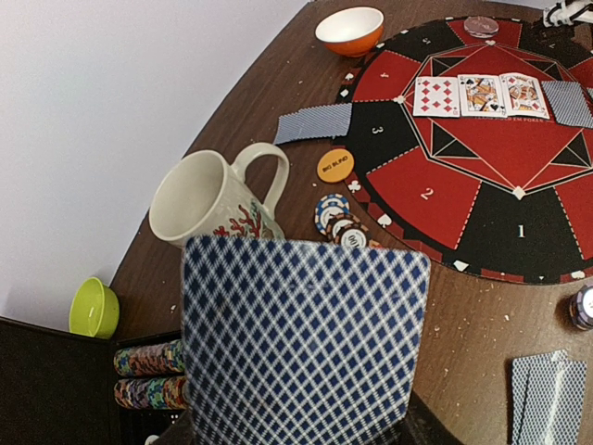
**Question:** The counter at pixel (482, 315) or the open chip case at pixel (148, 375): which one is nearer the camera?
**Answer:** The counter is closer to the camera.

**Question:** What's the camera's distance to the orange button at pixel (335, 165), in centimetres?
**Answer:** The orange button at pixel (335, 165) sits about 38.1 cm away.

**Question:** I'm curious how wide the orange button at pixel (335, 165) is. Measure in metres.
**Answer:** 0.049 m

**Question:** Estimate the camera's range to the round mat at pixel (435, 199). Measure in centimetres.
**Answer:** It's roughly 31.5 cm from the lens.

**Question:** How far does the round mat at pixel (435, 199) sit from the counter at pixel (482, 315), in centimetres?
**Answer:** roughly 13.2 cm

